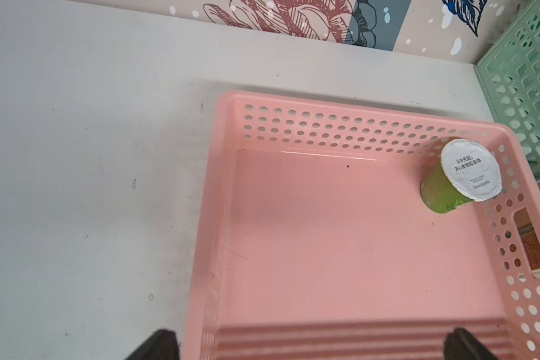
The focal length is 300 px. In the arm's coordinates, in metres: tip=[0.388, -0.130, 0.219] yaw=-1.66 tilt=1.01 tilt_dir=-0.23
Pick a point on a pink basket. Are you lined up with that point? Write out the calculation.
Pink basket: pixel (338, 279)
Where the gripper would land if lowered straight down: (261, 351)
Error right in the picture: about 0.075 m
Error up in the picture: about 0.061 m
Picture right, in the arm's axes = (cos(yaw), sin(yaw)) = (cos(-1.66), sin(-1.66)) = (-0.089, -0.996)
Picture up, in the arm's axes = (-sin(yaw), cos(yaw)) = (0.996, -0.089)
Move = error right * picture right + error up * picture up = 0.075 * (-0.089, -0.996) + 0.061 * (0.996, -0.089) = (0.054, -0.080) m
Goal = tip + move = (0.388, -0.130) + (0.054, -0.080) = (0.442, -0.210) m
Distance to move = sqrt(0.054^2 + (-0.080)^2) = 0.097 m
Lined up (within 0.02 m)? 0.097 >= 0.02, so no
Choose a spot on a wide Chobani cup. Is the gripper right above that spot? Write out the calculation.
Wide Chobani cup: pixel (463, 179)
Where the gripper would land if lowered straight down: (261, 351)
Error right in the picture: about 0.195 m
Error up in the picture: about 0.149 m
Picture right, in the arm's axes = (cos(yaw), sin(yaw)) = (cos(-1.66), sin(-1.66)) = (-0.089, -0.996)
Picture up, in the arm's axes = (-sin(yaw), cos(yaw)) = (0.996, -0.089)
Move = error right * picture right + error up * picture up = 0.195 * (-0.089, -0.996) + 0.149 * (0.996, -0.089) = (0.131, -0.207) m
Goal = tip + move = (0.388, -0.130) + (0.131, -0.207) = (0.519, -0.337) m
Distance to move = sqrt(0.131^2 + (-0.207)^2) = 0.245 m
Lined up (within 0.02 m)? 0.245 >= 0.02, so no
